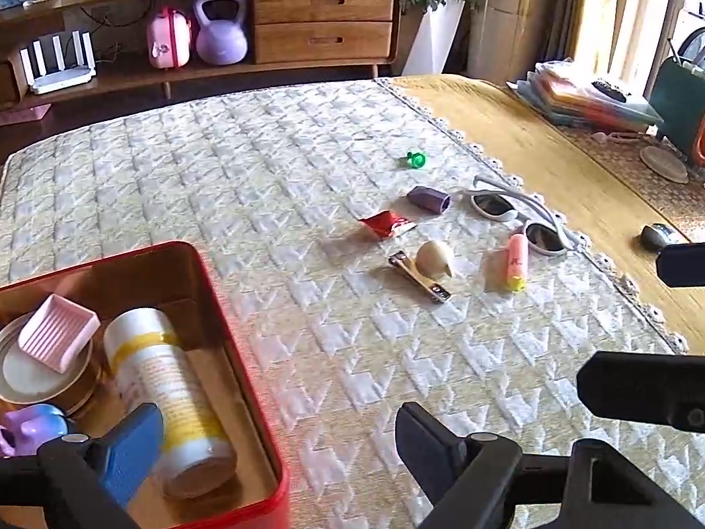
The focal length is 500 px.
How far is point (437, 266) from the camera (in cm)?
36.3
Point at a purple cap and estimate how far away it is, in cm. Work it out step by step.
Location: (428, 199)
Edges: (410, 191), (448, 206)
Apparent size = √((448 − 410)² + (206 − 191)²) = 41 px
Physical size ≈ 3.7 cm
Depth = focal length × physical size / apparent size = 500 × 3.7 / 41 = 45.1 cm
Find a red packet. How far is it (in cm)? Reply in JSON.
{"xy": [385, 223], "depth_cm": 38.7}
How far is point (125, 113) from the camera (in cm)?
165.1
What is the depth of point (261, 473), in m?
0.25
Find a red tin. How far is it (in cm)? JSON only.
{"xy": [220, 521], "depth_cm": 18.6}
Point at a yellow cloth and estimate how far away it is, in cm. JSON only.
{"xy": [583, 170], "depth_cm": 50.5}
